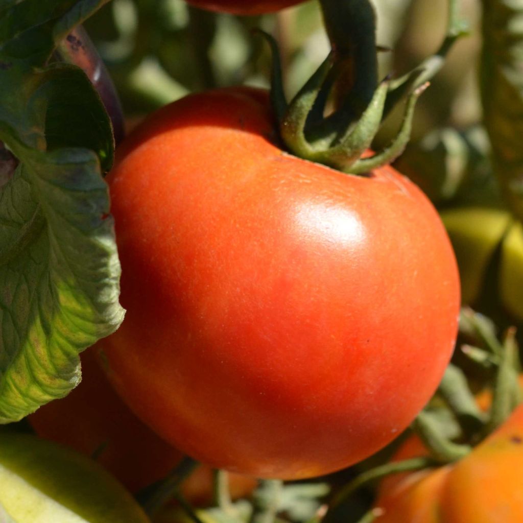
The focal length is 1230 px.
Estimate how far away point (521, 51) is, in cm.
28.1
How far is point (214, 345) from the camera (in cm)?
19.7
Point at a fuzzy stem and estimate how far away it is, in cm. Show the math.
Pixel: (379, 475)
Edges: (329, 504), (431, 458)
Span in the image = √((431 − 329)² + (504 − 458)²) = 112 px
True span ≈ 2.4 cm
Distance from the camera = focal length × true span / span in the image = 1230 × 2.4 / 112 = 26.4 cm
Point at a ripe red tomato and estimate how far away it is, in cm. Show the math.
Pixel: (272, 294)
Edges: (144, 122), (385, 443)
Span in the image = √((385 − 144)² + (443 − 122)²) = 401 px
True span ≈ 6.6 cm
Distance from the camera = focal length × true span / span in the image = 1230 × 6.6 / 401 = 20.2 cm
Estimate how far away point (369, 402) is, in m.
0.205
